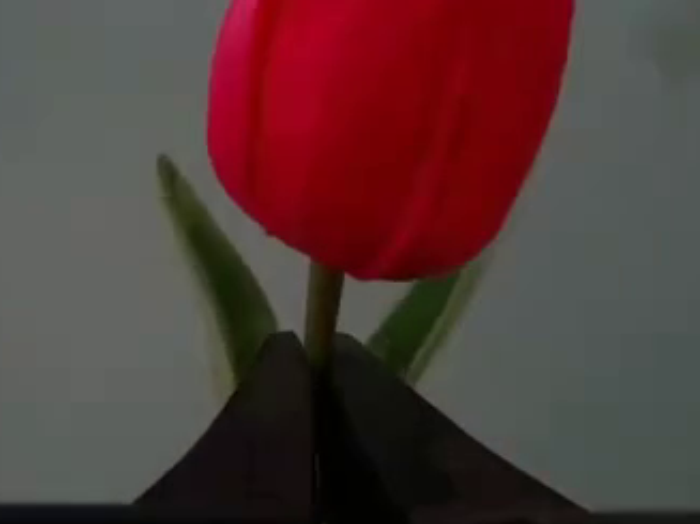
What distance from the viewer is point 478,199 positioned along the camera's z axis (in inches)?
3.40

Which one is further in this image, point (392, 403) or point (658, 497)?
point (658, 497)

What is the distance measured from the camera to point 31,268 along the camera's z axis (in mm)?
294

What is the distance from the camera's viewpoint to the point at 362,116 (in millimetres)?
79

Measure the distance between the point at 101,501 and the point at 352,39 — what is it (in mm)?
244

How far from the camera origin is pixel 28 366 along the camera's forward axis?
0.287 meters

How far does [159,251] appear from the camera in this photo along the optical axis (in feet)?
0.887

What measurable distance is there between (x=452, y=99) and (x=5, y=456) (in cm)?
28.1

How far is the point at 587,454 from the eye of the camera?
20.7 cm

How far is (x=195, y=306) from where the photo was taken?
26.0cm

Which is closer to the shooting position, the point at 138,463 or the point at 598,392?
the point at 598,392

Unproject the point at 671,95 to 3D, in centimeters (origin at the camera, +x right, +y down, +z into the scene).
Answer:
(9.1, -4.8, 21.2)

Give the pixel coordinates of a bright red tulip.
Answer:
[397, 58]

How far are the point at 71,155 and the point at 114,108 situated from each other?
0.030 m

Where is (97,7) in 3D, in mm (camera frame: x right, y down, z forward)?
(-116, -117, 301)

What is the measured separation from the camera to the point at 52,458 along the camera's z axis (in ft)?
0.906

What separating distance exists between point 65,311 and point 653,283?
220 mm

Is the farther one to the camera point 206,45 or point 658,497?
point 206,45
